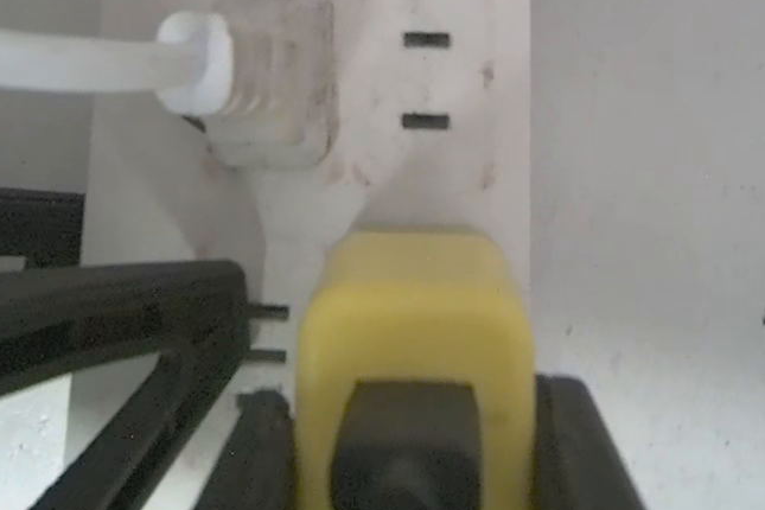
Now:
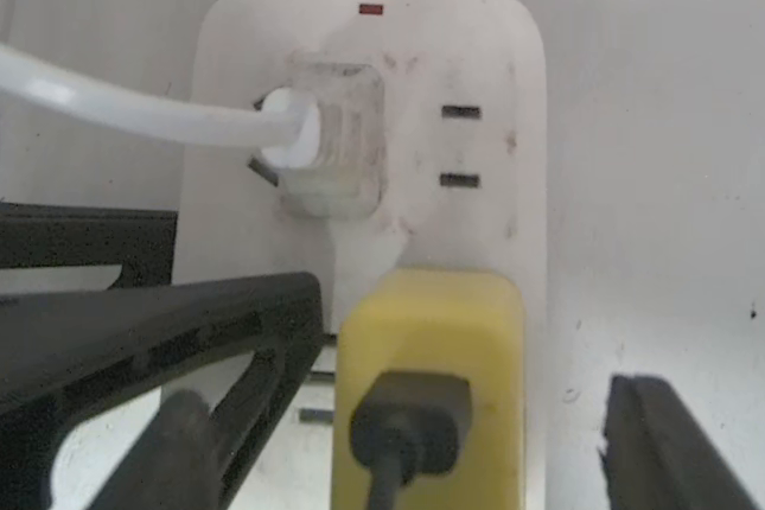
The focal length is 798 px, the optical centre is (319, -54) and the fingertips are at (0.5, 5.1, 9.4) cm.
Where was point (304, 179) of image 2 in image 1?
[228, 127]
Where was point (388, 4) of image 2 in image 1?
out of view
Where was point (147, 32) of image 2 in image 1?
out of view
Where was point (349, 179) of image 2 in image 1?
[286, 123]
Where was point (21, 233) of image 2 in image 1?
out of view
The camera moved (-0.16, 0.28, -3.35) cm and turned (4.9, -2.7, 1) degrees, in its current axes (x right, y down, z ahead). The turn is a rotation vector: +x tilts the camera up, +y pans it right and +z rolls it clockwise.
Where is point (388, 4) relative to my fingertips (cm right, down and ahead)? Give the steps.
In image 1: out of view, so can't triangulate
Estimated depth ≈ 18.5 cm
Right of the camera = (x - centre x) · depth / focal length = (388 - 319) · 18.5 / 798 = 1.6 cm
Down from the camera = (y - centre y) · depth / focal length = (4 - (-54)) · 18.5 / 798 = 1.3 cm
From the fingertips = (right, down, depth) - fingertips = (1.6, 1.3, 18.5) - (0.5, 5.1, 9.4) = (1.1, -3.8, 9.1) cm
Between the fingers? no
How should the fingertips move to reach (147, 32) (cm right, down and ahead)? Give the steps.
In image 1: out of view, so can't triangulate
Estimated depth ≈ 20.4 cm
Right of the camera = (x - centre x) · depth / focal length = (147 - 319) · 20.4 / 798 = -4.4 cm
Down from the camera = (y - centre y) · depth / focal length = (32 - (-54)) · 20.4 / 798 = 2.2 cm
From the fingertips = (right, down, depth) - fingertips = (-4.4, 2.2, 20.4) - (0.5, 5.1, 9.4) = (-4.9, -2.9, 11.0) cm
Between the fingers? no
